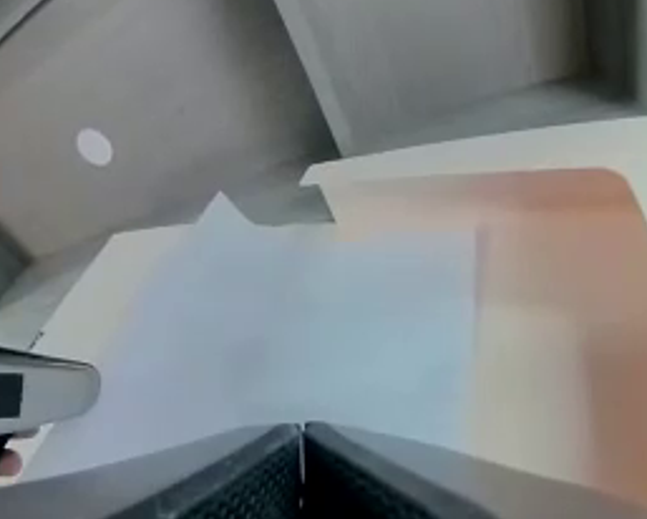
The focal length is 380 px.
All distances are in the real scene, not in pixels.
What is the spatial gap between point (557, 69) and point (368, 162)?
257mm

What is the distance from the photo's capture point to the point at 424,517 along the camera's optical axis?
0.065 m

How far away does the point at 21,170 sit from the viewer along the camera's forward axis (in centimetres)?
42.8

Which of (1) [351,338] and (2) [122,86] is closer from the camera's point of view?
(1) [351,338]

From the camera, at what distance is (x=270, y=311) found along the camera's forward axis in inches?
9.51

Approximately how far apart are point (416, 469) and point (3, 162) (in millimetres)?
602

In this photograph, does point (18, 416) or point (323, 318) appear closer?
point (18, 416)

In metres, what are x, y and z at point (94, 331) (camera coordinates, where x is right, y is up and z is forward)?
(-0.205, -0.067, 0.307)

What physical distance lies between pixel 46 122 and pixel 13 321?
0.874 ft

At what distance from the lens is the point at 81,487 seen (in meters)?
0.064

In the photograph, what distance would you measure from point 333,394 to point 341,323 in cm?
4.7

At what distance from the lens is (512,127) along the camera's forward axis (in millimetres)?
309

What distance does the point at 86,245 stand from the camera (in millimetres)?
487

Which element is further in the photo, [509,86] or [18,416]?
[509,86]

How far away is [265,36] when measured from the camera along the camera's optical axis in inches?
12.62

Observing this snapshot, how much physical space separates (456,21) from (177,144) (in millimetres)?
320

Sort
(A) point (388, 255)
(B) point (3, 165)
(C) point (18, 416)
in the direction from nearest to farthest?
(C) point (18, 416) < (A) point (388, 255) < (B) point (3, 165)

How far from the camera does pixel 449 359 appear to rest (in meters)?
0.188

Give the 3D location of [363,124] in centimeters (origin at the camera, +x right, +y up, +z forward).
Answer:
(4.3, 14.1, 38.2)

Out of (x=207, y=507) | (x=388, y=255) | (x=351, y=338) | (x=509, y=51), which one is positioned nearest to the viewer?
(x=207, y=507)

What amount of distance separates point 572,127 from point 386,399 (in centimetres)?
17.5

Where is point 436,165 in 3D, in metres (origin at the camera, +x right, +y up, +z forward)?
(0.066, 0.054, 0.211)

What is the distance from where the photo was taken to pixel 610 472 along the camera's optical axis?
0.400 feet
